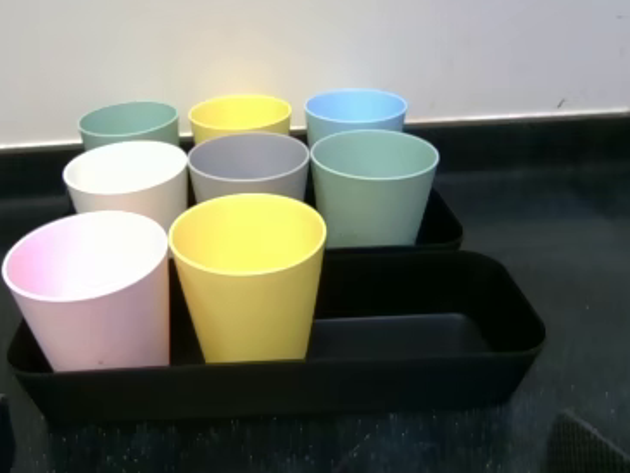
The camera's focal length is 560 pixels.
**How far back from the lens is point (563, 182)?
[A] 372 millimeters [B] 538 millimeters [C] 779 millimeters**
[B] 538 millimeters

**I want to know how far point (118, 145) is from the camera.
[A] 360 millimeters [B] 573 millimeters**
[A] 360 millimeters

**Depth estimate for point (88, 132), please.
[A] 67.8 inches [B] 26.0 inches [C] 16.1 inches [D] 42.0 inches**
[C] 16.1 inches

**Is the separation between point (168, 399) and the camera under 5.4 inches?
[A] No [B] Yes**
[A] No

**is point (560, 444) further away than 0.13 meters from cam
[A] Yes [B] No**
[B] No

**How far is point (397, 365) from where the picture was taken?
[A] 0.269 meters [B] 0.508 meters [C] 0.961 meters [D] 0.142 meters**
[A] 0.269 meters

